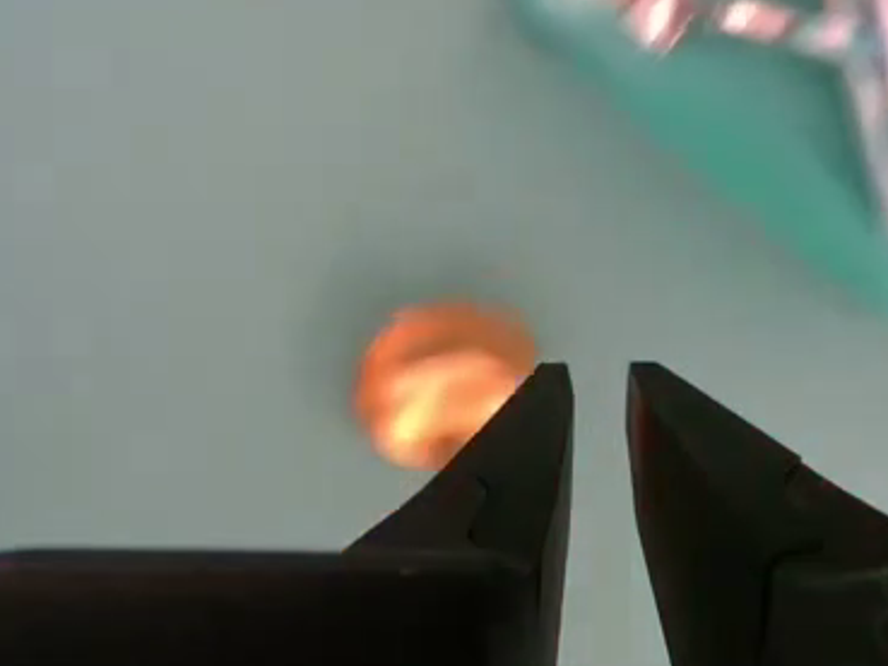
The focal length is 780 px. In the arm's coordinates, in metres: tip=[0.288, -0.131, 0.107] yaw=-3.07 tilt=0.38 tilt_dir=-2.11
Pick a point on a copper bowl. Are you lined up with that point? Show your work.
Copper bowl: at (439, 376)
Spot straight below the gripper: (466, 308)
Offset right in the picture ~ -0.009 m
Offset up in the picture ~ -0.017 m
Picture right, in the arm's axes = (cos(yaw), sin(yaw)) = (cos(-3.07), sin(-3.07)) = (-0.997, -0.072)
Picture up, in the arm's axes = (-sin(yaw), cos(yaw)) = (0.072, -0.997)
Move = offset right * picture right + offset up * picture up = -0.009 * (-0.997, -0.072) + (-0.017) * (0.072, -0.997) = (0.008, 0.018) m
New position = tip + move = (0.288, -0.131) + (0.008, 0.018) = (0.296, -0.113) m
Length of the move = sqrt(0.008**2 + 0.018**2) = 0.01970 m
Lined up (within 0.02 m)? 0.01970 < 0.02, so yes
